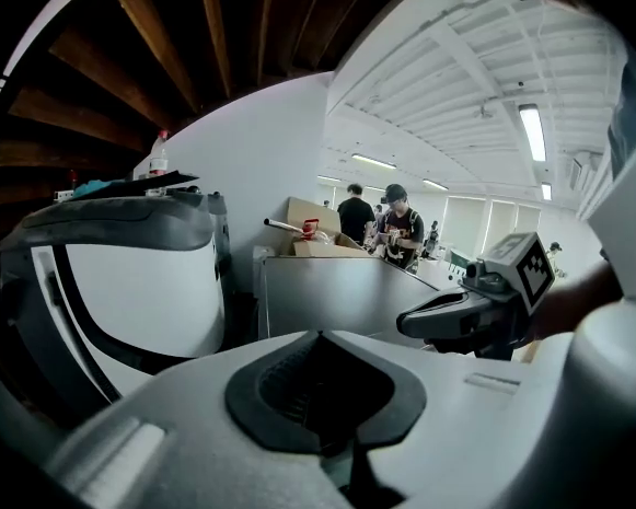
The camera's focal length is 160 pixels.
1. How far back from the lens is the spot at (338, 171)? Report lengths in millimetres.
4555
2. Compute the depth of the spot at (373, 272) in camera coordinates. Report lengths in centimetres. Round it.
64
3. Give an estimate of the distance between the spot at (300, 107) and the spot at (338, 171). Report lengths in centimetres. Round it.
355
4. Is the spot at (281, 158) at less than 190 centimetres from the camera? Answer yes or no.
yes
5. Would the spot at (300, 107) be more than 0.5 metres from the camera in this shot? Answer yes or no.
yes
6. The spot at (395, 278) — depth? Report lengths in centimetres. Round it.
60
